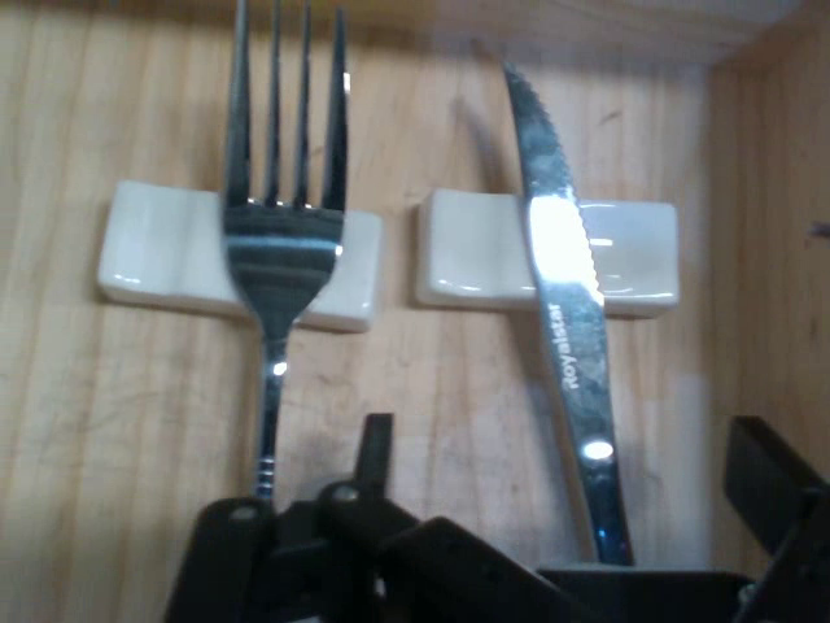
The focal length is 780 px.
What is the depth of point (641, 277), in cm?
22.1
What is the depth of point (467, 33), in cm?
24.4
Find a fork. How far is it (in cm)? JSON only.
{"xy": [283, 249], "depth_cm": 20.7}
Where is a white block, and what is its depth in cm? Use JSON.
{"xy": [162, 253], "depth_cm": 20.7}
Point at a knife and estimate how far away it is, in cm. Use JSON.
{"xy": [572, 301], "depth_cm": 21.6}
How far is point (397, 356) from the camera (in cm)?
22.7
